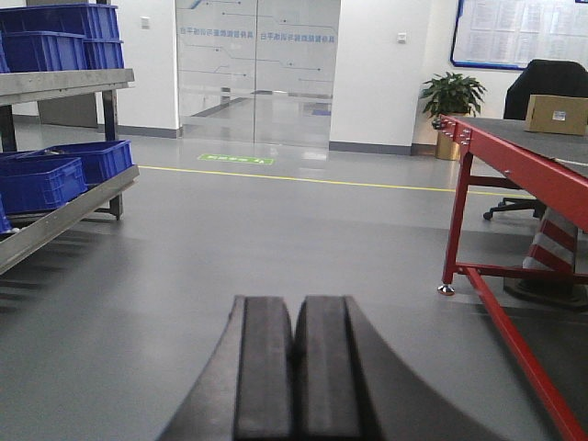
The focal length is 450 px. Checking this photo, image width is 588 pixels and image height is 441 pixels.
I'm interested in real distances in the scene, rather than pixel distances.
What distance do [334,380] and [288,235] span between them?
8.693ft

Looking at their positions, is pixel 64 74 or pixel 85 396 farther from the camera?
pixel 64 74

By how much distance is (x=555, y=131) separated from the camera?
1.900m

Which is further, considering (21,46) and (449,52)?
(449,52)

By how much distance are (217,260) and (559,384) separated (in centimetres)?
157.1

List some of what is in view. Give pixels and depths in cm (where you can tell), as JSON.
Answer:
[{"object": "black office chair", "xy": [551, 82], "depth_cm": 303.7}, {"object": "striped cone", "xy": [550, 246], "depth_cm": 205.4}, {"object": "potted plant", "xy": [452, 95]}, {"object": "red leg", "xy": [452, 231], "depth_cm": 207.3}, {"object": "red-framed worktop", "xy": [514, 164], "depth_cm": 146.5}, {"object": "package", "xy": [556, 114], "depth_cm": 188.0}]

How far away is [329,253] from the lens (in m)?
2.513

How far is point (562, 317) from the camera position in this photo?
1961 millimetres

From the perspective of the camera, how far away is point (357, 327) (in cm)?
9.9

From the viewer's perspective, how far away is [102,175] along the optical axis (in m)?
2.303

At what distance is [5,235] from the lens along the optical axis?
1395 mm

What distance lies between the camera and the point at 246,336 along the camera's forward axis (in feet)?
0.319

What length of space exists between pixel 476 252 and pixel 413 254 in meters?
0.385

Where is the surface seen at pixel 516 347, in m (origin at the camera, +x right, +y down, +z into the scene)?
(0.763, 0.479, 1.546)

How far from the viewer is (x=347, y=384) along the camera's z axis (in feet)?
0.269

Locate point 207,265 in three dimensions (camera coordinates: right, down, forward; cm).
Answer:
(-43.3, 29.9, 228.8)

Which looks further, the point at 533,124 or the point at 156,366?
the point at 533,124

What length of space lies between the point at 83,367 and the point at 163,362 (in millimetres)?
263
